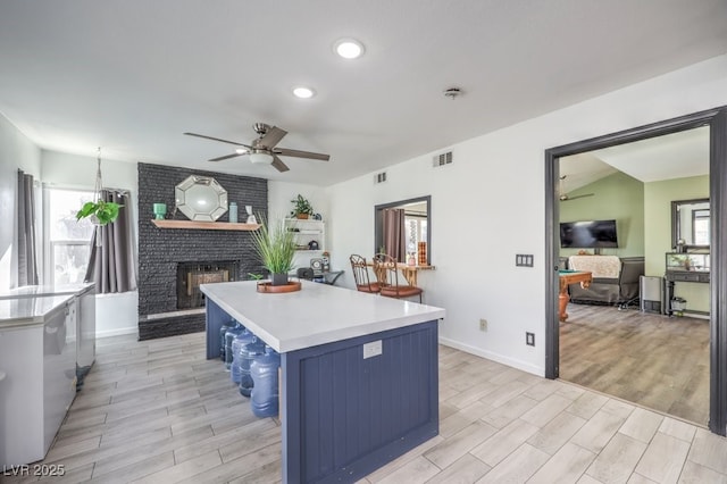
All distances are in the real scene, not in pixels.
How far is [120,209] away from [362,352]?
4509 mm

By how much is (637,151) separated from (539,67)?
3.94 meters

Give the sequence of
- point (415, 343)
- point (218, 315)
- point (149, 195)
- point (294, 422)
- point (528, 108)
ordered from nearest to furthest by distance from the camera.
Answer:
point (294, 422) → point (415, 343) → point (528, 108) → point (218, 315) → point (149, 195)

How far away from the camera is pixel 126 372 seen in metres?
3.13

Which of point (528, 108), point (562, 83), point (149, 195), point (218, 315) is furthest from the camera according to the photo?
point (149, 195)

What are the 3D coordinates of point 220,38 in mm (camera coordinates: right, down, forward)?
(-823, -1178, 1812)

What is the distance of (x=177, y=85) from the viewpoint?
92.5 inches

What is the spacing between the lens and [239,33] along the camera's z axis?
1.77 metres

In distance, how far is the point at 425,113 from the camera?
113 inches

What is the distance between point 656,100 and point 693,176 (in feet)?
15.6

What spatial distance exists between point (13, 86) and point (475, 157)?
4087 mm

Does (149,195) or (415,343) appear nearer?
(415,343)

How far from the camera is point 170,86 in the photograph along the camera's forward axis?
2367 millimetres

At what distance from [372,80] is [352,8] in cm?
71

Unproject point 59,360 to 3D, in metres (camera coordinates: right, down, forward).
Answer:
(-2.07, 0.81, 2.13)

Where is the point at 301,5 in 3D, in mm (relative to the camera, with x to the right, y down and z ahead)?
(-308, -1180, 1563)

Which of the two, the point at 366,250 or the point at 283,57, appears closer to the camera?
the point at 283,57

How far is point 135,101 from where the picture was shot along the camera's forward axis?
8.59ft

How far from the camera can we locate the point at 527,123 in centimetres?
304

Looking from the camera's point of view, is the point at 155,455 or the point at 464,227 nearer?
the point at 155,455

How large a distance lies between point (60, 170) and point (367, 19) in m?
4.71

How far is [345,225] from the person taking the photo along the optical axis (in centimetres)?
591

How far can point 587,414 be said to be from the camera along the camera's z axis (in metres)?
2.27
